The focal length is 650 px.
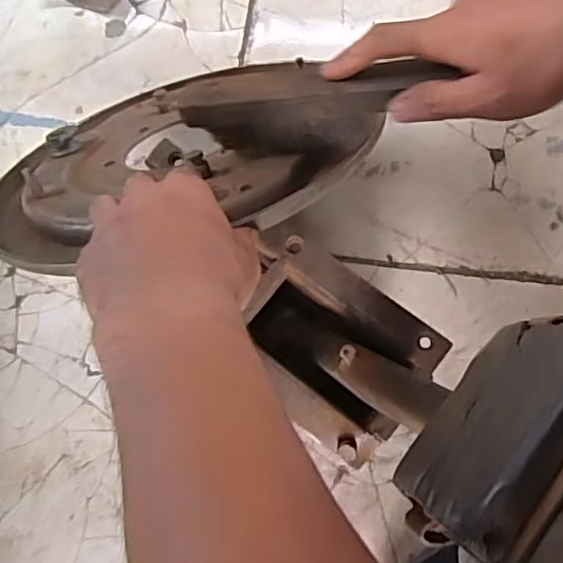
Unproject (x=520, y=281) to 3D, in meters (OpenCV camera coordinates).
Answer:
(0.207, 0.000, 0.547)

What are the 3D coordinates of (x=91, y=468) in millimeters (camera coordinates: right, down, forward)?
(-155, 154, 550)

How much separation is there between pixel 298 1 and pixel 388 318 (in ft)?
1.256

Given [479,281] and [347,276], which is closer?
[347,276]

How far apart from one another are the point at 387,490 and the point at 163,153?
314 millimetres

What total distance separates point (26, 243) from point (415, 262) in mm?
313

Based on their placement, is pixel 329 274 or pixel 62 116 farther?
pixel 62 116

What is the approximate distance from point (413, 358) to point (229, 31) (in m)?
0.402

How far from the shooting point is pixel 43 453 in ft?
1.827

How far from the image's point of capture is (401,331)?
0.414m

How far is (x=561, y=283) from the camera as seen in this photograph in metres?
0.545

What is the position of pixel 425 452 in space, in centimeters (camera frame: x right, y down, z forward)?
(5.7, 6.8, 25.5)

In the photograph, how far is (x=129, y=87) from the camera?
0.631 meters

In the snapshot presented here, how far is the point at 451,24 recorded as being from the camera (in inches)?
12.33

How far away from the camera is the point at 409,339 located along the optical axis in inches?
16.32

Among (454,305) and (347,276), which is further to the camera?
(454,305)

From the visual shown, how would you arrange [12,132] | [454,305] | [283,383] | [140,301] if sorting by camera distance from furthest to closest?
[12,132] → [454,305] → [283,383] → [140,301]

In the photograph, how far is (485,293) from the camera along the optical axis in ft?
1.801

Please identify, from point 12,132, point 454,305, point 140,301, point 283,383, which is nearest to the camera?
point 140,301

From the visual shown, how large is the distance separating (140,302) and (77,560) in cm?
38.6

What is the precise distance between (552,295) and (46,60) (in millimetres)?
527

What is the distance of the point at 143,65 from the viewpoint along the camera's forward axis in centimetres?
63.7

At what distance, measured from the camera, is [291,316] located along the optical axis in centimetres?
56.8
